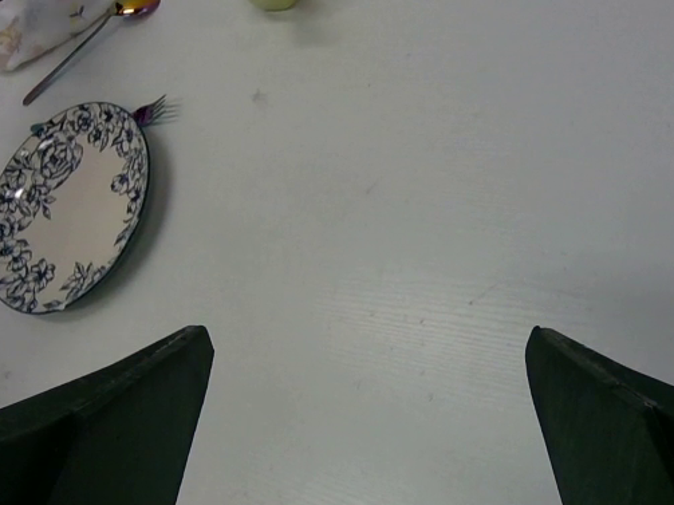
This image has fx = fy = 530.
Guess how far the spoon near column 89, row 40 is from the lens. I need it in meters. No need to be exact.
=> 0.61 meters.
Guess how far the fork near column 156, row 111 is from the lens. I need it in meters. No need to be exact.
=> 0.53 meters.
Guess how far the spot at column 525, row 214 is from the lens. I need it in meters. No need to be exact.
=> 0.35 meters.
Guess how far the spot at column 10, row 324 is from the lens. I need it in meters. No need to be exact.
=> 0.53 meters.
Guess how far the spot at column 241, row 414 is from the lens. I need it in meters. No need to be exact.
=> 0.39 meters.
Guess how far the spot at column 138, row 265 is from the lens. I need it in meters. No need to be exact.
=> 0.48 meters.
